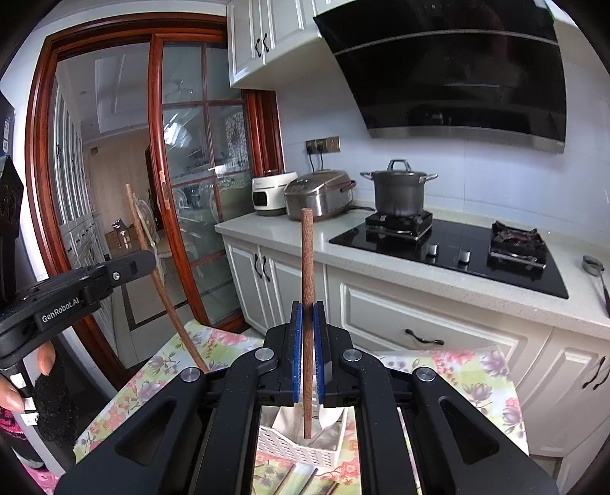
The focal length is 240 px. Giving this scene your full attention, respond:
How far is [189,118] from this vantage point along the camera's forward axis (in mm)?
1139

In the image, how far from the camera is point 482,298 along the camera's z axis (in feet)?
1.387

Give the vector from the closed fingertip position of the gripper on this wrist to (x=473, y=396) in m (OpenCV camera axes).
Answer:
(0.303, 0.228, 0.156)

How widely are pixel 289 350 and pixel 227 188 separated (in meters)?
1.551

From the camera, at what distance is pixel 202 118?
1198 millimetres

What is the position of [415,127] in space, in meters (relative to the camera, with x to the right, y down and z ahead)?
(0.462, -0.525, 0.818)

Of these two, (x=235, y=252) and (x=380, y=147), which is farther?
(x=235, y=252)

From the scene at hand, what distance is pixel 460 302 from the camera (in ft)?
1.592

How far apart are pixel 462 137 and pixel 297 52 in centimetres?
80.5

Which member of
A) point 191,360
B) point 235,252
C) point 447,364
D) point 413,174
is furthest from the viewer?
point 235,252

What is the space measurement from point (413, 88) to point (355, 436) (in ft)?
3.405

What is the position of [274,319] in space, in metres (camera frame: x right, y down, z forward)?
(-0.170, 0.358, 1.212)

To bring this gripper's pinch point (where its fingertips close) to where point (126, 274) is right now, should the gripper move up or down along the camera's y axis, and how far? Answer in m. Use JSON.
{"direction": "up", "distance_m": 0.020}

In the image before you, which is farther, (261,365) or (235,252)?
(235,252)

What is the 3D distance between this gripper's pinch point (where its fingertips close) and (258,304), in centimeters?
120.0

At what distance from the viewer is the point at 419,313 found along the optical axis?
596 millimetres

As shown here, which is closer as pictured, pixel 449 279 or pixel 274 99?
pixel 449 279

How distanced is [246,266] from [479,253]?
1055 millimetres

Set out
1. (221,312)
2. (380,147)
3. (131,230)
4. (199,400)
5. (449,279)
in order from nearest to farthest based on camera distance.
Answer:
(199,400), (449,279), (380,147), (221,312), (131,230)

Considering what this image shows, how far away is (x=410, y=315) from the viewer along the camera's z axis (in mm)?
614

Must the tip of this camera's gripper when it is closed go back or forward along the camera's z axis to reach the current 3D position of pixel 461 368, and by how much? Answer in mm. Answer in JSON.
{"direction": "forward", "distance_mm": 224}

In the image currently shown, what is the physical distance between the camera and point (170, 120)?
1054mm

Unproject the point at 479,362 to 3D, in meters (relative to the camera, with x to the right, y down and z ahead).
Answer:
(0.361, 0.231, 0.351)

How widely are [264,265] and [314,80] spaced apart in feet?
3.638

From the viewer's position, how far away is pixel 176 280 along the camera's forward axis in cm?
252.4

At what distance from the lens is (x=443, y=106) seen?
646 millimetres

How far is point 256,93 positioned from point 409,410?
5.835 feet
